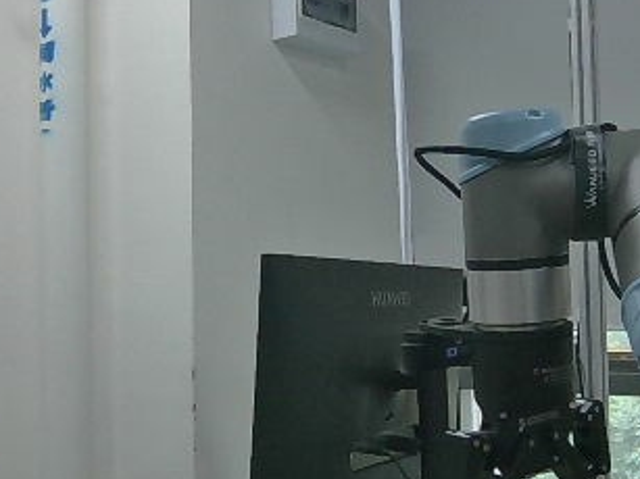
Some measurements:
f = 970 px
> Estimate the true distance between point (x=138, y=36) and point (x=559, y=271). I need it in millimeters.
about 2161 mm
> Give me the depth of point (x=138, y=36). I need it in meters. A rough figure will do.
about 2.64 m
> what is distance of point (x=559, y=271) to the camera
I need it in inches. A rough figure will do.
about 26 in
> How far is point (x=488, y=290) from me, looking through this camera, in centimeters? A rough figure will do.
about 66 cm
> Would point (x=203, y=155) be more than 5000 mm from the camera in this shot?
nope
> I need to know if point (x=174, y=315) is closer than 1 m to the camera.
nope
